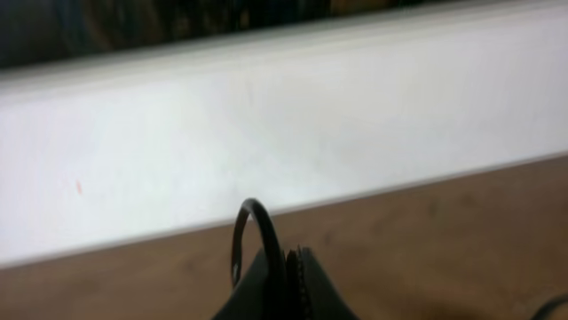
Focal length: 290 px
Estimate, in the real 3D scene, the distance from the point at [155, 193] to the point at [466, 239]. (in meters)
0.627 m or so.

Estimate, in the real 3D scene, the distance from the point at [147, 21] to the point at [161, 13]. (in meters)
0.025 m or so.

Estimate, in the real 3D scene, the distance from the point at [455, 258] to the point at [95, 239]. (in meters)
0.739 m or so.

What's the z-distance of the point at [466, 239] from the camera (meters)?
I'd say 0.563 m.

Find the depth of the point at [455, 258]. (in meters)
0.534 m.

